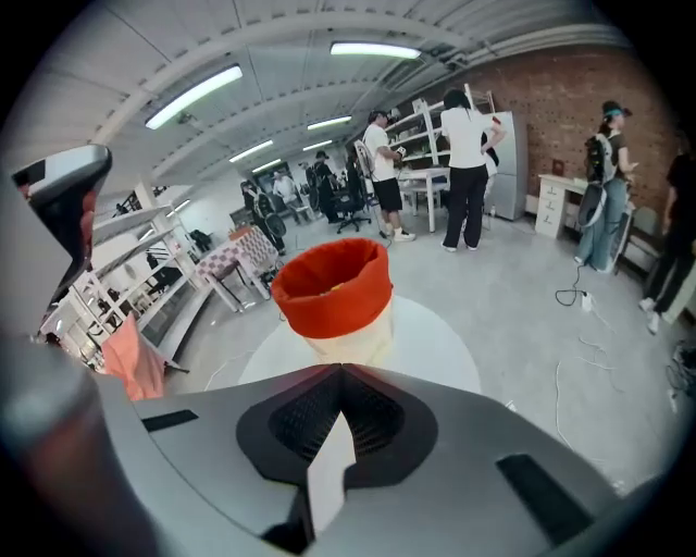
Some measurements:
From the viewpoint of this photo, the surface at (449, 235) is 148 cm away.
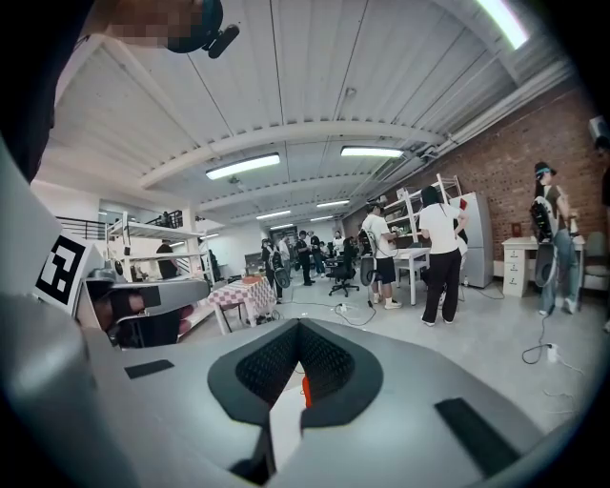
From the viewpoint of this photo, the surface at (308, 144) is 212 cm away.
